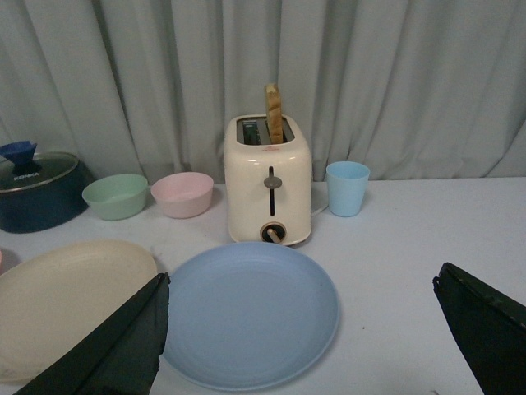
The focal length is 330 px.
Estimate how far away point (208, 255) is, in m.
0.480
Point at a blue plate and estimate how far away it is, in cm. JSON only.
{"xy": [255, 309], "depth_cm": 41.5}
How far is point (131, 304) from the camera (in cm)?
8.2
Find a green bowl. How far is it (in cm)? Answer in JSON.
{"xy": [112, 188], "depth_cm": 66.3}
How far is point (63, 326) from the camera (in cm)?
40.0
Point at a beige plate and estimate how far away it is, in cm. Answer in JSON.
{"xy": [59, 294], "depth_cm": 44.4}
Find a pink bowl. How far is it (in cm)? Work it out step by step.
Location: (189, 203)
Edge pixels: (152, 195), (211, 195)
Apparent span = 211 − 152 = 59 px
Actual span ≈ 11.0 cm
Depth = focal length × actual span / apparent span = 330 × 11.0 / 59 = 61.5 cm
